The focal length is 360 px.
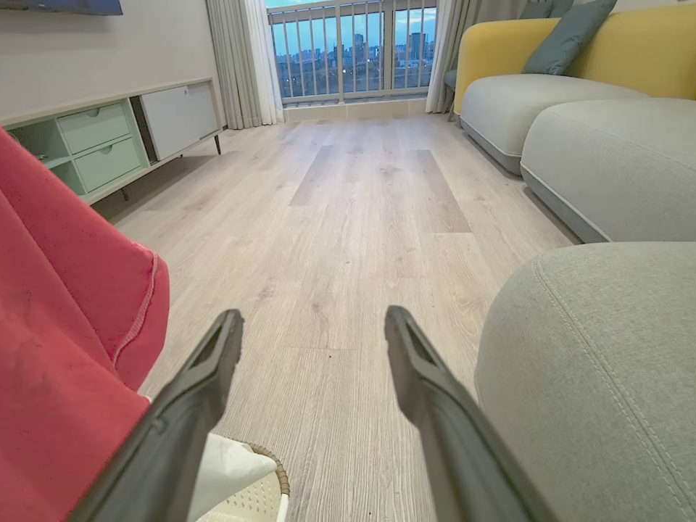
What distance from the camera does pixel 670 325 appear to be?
0.341 m

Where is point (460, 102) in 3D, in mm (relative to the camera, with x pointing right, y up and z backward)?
(851, 1212, -2849)

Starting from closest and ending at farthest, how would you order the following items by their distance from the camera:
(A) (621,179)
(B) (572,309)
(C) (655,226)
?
(B) (572,309) < (C) (655,226) < (A) (621,179)

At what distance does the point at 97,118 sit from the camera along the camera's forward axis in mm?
1413

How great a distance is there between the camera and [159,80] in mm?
2435

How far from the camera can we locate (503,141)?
1.792 metres

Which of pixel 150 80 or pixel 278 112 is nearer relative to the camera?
pixel 150 80

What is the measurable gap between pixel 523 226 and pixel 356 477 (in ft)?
3.565

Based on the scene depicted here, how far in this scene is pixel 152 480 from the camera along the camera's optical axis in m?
0.064

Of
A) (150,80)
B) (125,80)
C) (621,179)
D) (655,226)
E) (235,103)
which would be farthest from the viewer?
(235,103)

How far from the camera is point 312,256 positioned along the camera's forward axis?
1.255 meters

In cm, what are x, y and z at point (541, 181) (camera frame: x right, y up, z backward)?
(73.0, 30.1, -144.5)

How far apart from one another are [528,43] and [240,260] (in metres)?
2.506

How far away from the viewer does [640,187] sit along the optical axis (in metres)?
0.909

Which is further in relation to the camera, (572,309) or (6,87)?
(6,87)

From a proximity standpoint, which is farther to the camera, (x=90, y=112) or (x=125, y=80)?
(x=125, y=80)

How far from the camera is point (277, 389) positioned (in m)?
0.752

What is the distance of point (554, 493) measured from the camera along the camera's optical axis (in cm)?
33.0

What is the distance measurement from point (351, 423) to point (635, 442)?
0.481 m

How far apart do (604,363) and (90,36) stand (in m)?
2.536

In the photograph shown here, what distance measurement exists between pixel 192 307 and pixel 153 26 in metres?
2.439

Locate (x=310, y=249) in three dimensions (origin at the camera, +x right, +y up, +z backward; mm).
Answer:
(-136, 41, -1295)

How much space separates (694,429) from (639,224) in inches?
31.71
